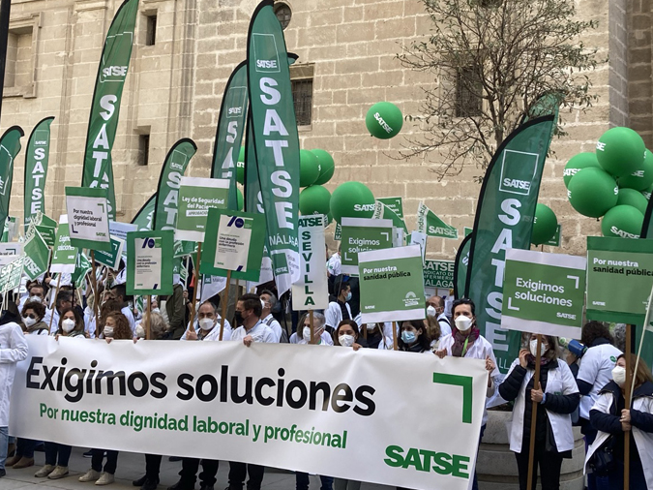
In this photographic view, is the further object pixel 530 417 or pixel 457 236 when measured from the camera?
pixel 457 236

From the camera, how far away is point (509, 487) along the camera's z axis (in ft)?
26.0

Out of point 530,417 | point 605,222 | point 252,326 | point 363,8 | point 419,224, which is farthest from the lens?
point 363,8

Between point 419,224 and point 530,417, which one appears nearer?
point 530,417

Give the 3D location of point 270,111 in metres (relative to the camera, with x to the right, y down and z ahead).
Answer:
(-0.58, -1.37, 9.24)

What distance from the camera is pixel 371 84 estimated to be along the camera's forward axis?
19.3 m

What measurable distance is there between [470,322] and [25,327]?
5.43 m

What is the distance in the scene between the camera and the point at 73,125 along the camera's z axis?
24.0 meters

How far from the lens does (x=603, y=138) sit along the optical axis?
11485mm

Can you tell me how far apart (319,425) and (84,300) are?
27.2 ft

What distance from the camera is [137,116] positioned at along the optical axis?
75.7 feet

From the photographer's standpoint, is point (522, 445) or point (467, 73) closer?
point (522, 445)

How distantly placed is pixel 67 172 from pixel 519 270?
62.1 ft

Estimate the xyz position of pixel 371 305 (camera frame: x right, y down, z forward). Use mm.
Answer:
(390, 518, 7616)

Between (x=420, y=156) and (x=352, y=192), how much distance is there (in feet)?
17.2

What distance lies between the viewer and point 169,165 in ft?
43.1

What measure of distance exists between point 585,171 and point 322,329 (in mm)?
4459

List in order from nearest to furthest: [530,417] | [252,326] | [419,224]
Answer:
[530,417] → [252,326] → [419,224]

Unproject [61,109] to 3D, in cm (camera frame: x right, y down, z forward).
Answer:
(-712, -362, 2412)

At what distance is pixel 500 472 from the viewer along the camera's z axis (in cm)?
786

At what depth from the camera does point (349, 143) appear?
19.6 m

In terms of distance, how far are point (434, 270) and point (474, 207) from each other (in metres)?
5.72

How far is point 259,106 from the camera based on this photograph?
923 cm
